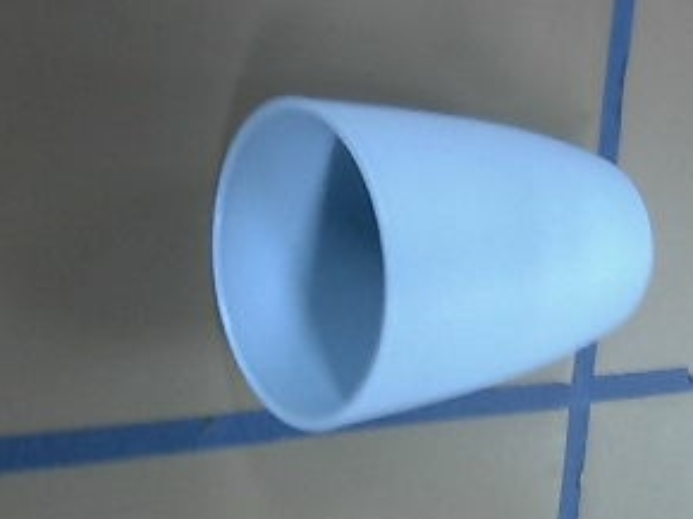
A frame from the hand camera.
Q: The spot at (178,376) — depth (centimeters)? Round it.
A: 32
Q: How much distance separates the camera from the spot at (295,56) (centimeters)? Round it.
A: 33
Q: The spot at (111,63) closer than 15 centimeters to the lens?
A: Nope.
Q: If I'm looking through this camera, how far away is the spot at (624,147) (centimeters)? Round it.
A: 39
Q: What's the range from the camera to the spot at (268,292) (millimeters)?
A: 321
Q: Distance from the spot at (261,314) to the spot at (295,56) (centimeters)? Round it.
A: 7
